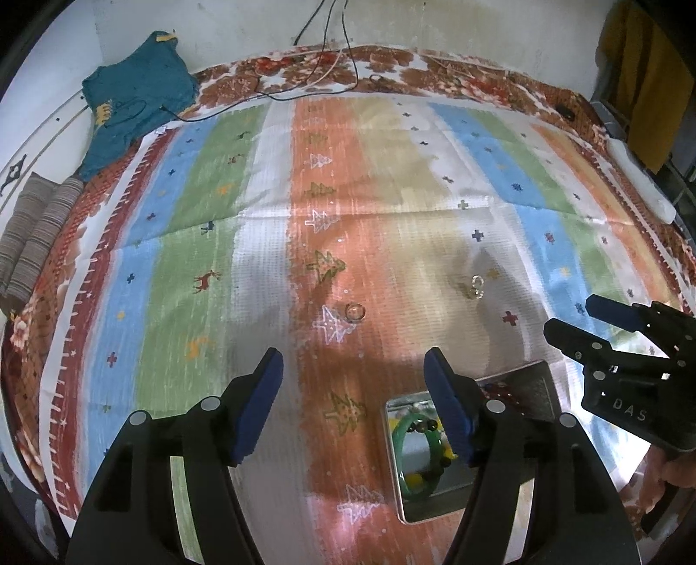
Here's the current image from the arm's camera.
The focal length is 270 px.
1. how far away is the spot at (380, 431) from the camera in this shot
About 20.2 centimetres
2. Depth estimate for the spot at (437, 478), please.
About 17.3 centimetres
3. From where this photo was taken, how far away is the spot at (391, 402)?
About 16.0 centimetres
4. Looking at this photo, what's the depth of the spot at (493, 203)?
About 34.0 centimetres
5. From this vantage point, how far off is the spot at (528, 175)?
About 40.2 centimetres
6. Estimate how far the spot at (437, 478) lies from the spot at (380, 431) in the physical scene.
About 6.6 centimetres
7. Range to the spot at (468, 420)?
About 7.1 centimetres
8. In this image, is the spot at (355, 191) over 85 centimetres away from the camera? Yes or no?
No
